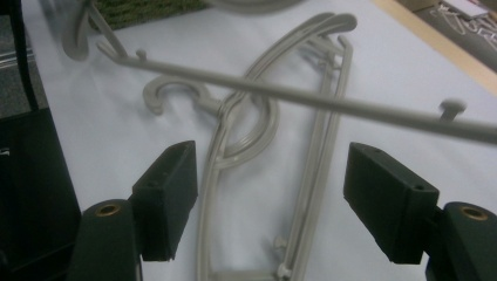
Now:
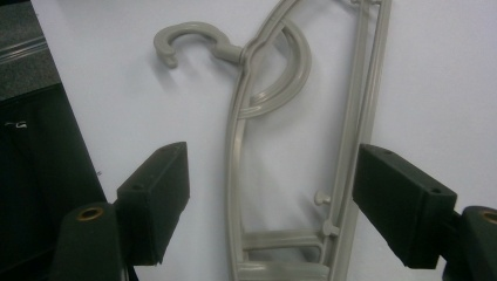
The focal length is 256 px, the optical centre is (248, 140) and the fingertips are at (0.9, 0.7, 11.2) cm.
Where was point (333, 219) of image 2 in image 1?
[287, 262]
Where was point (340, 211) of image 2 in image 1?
[294, 254]
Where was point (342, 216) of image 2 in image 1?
[295, 259]
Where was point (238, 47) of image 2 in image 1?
[218, 100]
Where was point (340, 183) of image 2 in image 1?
[296, 227]
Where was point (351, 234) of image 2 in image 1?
[301, 274]
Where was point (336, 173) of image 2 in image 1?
[294, 220]
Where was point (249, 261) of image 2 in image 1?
out of view
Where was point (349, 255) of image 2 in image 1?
out of view
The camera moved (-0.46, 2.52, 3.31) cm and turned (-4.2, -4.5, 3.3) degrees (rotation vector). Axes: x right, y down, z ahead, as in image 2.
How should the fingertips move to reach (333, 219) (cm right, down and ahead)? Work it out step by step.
Same point in image 1: (287, 262)
Lens distortion: small
Corrected for the turn = (287, 262) rotated by (4.2, 4.5, -3.3) degrees = (313, 238)
Shift in x = 313 - 333 = -20 px
Pixels from centre = 313 - 248 = 65 px
Depth = (focal length · move right - pixels from centre · move ahead) / shift = (256 · (-0.46) - 65 · 3.31) / (-20) = (-117.76 - 215.15) / (-20) = -332.91 / (-20) = 16.6 cm
Right of the camera = (x - centre x) · depth / focal length = (333 - 248) · 16.6 / 256 = 5.5 cm
Down from the camera = (y - centre y) · depth / focal length = (219 - 140) · 16.6 / 256 = 5.1 cm
From the fingertips = (right, down, depth) - fingertips = (5.5, 5.1, 16.6) - (0.9, 0.7, 11.2) = (4.6, 4.4, 5.4) cm
Would closing now pinch that exact spot? no
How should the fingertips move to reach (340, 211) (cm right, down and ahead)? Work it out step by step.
Same point in image 1: (294, 254)
Lens distortion: small
Corrected for the turn = (294, 254) rotated by (4.2, 4.5, -3.3) degrees = (319, 231)
Shift in x = 319 - 340 = -21 px
Pixels from centre = 319 - 248 = 71 px
Depth = (focal length · move right - pixels from centre · move ahead) / shift = (256 · (-0.46) - 71 · 3.31) / (-21) = (-117.76 - 235.01) / (-21) = -352.77 / (-21) = 16.8 cm
Right of the camera = (x - centre x) · depth / focal length = (340 - 248) · 16.8 / 256 = 6.0 cm
Down from the camera = (y - centre y) · depth / focal length = (211 - 140) · 16.8 / 256 = 4.7 cm
From the fingertips = (right, down, depth) - fingertips = (6.0, 4.7, 16.8) - (0.9, 0.7, 11.2) = (5.1, 4.0, 5.6) cm
Would closing now pinch that exact spot? no
